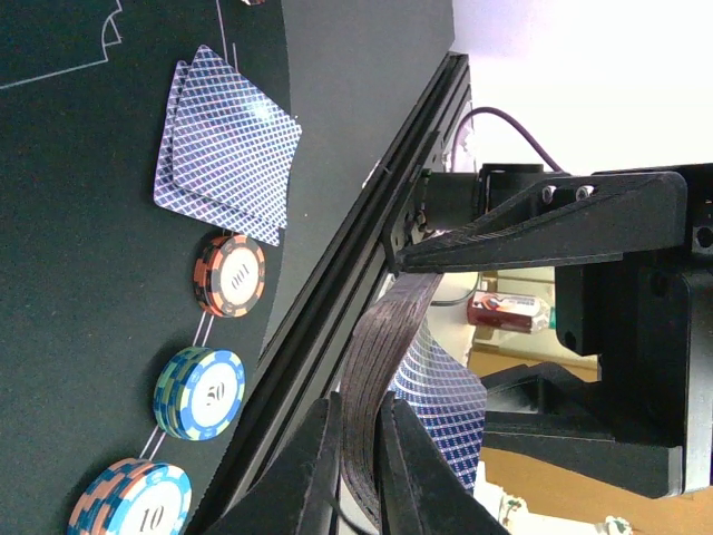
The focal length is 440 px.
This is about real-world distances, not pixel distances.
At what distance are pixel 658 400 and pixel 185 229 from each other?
0.622 ft

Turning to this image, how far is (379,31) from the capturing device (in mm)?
360

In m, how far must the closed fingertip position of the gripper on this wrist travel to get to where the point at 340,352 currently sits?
0.254

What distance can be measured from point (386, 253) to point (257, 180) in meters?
0.203

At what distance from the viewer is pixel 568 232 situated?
4.88 inches

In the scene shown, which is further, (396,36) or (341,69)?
(396,36)

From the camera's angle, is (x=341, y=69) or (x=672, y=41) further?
(x=672, y=41)

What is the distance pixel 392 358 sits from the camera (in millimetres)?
92

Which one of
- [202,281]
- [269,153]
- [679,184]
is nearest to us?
[679,184]

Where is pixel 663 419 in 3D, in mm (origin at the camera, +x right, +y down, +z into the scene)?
(97, 47, 138)

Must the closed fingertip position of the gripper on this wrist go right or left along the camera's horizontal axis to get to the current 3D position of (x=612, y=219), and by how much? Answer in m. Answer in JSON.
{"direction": "right", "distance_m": 0.070}

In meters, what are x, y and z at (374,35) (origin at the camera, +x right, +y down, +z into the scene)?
(0.014, -0.191, 0.353)

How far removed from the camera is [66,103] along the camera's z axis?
14.1 cm

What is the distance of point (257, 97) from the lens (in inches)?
8.46

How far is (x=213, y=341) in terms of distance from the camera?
8.41 inches

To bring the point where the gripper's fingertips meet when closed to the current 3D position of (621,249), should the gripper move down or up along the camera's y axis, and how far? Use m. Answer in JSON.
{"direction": "up", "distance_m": 0.039}

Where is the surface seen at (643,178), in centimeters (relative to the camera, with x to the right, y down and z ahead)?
(8.0, -2.6, 12.2)

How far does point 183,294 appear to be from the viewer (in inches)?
7.63

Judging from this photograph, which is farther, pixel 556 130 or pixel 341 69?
pixel 556 130

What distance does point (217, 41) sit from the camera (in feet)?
0.648

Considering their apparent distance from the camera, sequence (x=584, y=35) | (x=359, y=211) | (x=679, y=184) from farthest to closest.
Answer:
1. (x=584, y=35)
2. (x=359, y=211)
3. (x=679, y=184)

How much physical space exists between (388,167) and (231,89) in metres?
0.235

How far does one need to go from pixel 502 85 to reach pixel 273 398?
591 mm

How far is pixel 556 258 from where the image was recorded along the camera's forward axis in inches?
4.96

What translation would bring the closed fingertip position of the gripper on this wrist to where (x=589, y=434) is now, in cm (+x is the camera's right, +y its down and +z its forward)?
(7.1, 1.8, 3.9)

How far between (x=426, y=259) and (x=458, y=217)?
32.4 cm

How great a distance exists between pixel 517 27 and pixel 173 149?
58.1 cm
